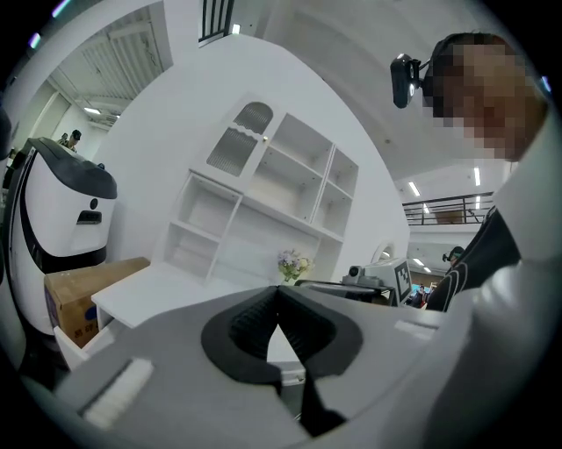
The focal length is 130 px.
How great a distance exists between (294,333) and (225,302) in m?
0.058

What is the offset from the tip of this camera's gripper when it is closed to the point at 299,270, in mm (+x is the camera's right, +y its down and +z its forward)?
(126, 248, 678)

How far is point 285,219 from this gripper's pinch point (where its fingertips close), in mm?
719

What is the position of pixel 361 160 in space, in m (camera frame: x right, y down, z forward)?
(0.963, -0.723, 1.309)

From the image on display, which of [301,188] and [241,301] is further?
[301,188]

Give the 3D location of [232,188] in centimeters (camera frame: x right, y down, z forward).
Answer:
(-22.1, -16.4, 60.6)

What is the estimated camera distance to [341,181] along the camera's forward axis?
3.507 feet

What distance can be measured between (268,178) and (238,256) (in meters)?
0.584

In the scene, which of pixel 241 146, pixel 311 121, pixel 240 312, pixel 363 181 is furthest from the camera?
pixel 363 181

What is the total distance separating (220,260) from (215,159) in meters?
0.605

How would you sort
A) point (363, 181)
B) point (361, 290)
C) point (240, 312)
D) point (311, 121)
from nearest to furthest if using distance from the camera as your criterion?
point (240, 312) → point (361, 290) → point (311, 121) → point (363, 181)

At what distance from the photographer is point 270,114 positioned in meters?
0.690

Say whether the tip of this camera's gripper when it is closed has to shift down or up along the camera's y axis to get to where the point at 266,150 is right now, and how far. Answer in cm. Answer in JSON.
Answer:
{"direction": "up", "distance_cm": 48.4}

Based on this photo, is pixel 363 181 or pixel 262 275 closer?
pixel 262 275

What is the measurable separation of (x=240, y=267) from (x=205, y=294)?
13.19 inches

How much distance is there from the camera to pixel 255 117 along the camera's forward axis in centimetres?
67.0

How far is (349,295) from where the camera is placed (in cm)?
13.3

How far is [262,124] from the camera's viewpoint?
682 millimetres

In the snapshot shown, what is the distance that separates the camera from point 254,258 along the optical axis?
2.877ft

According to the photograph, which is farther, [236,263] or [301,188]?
[301,188]

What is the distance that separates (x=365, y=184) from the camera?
1.299 metres

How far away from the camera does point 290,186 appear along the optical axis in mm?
978

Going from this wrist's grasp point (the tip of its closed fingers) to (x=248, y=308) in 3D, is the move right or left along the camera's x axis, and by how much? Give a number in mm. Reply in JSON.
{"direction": "left", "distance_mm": 26}

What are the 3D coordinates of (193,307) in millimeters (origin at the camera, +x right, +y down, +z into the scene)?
(-51, 52, 64)

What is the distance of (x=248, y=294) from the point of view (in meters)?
0.090

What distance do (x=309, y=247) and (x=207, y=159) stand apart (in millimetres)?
904

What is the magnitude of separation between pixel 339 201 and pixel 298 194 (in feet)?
1.102
